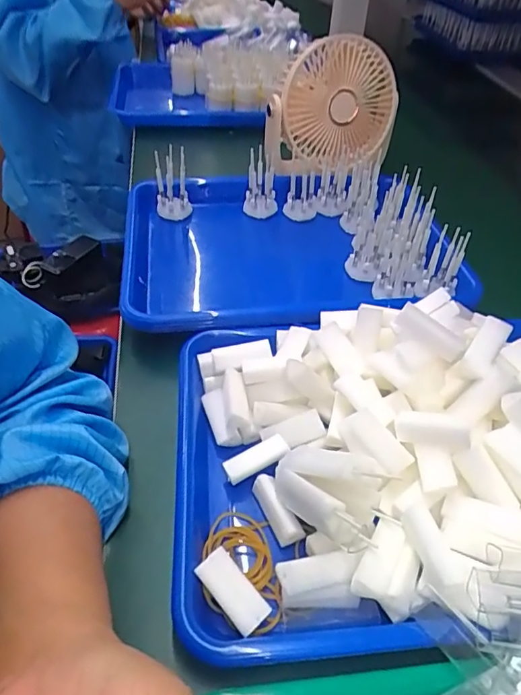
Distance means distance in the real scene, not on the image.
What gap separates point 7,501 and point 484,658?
263mm

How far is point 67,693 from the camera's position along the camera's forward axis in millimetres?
190

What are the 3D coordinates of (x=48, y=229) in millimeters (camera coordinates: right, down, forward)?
(-487, -272, 1166)

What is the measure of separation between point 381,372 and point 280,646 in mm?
186

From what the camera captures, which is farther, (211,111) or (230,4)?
(230,4)

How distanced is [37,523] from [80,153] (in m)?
0.999

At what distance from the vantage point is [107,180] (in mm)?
1115

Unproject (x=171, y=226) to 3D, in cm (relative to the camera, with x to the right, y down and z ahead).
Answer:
(-10.0, -13.6, 57.2)

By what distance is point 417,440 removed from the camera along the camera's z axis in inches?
12.68

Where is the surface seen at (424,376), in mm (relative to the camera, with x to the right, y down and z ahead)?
(109, 19, 337)

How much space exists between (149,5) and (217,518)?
3.674 ft

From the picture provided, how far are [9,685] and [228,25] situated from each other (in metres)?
1.148

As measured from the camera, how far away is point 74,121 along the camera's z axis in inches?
41.48

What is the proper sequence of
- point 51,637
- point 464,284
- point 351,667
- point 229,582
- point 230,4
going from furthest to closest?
1. point 230,4
2. point 464,284
3. point 229,582
4. point 351,667
5. point 51,637

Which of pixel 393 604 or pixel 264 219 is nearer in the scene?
pixel 393 604

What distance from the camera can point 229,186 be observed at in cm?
58.9

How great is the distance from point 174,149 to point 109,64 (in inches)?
23.71

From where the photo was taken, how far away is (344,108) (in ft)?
1.927

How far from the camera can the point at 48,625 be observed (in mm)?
217

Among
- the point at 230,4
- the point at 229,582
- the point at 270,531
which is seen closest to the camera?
the point at 229,582

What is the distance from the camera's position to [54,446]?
305 millimetres

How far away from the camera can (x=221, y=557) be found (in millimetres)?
294

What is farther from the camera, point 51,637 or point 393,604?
point 393,604
